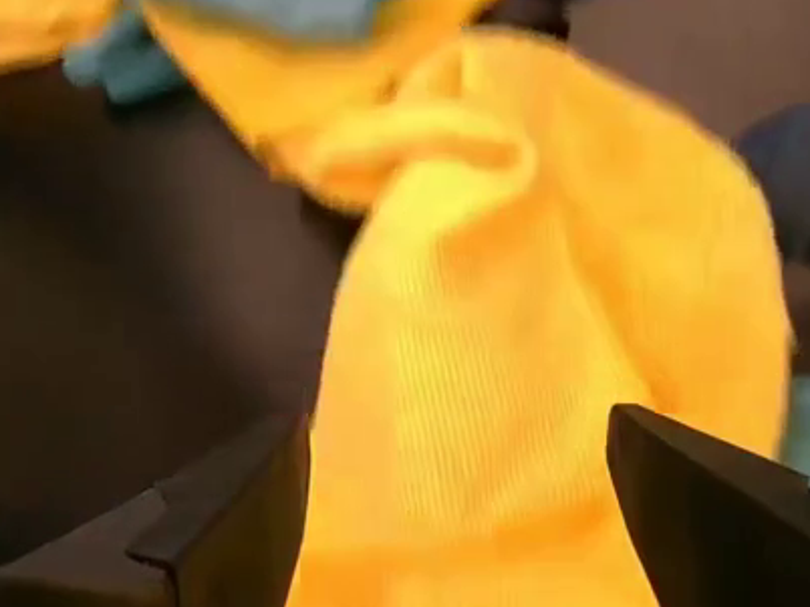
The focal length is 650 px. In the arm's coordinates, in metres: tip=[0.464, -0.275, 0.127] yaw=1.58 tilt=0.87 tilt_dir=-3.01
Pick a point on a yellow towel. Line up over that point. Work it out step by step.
Yellow towel: pixel (528, 366)
Spot straight below the gripper: (482, 535)
Offset right in the picture ≈ 0.015 m
Offset up in the picture ≈ 0.043 m
Picture right, in the arm's axes = (cos(yaw), sin(yaw)) = (cos(1.58), sin(1.58)) = (-0.009, 1.000)
Picture up, in the arm's axes = (-sin(yaw), cos(yaw)) = (-1.000, -0.009)
Move = offset right × picture right + offset up × picture up = 0.015 × (-0.009, 1.000) + 0.043 × (-1.000, -0.009) = (-0.043, 0.015) m
New position = tip + move = (0.464, -0.275) + (-0.043, 0.015) = (0.421, -0.260) m
Distance to move = √((-0.043)² + 0.015²) = 0.046 m
Lined up before moving (within 0.02 m)? 0.046 ≥ 0.02, so no
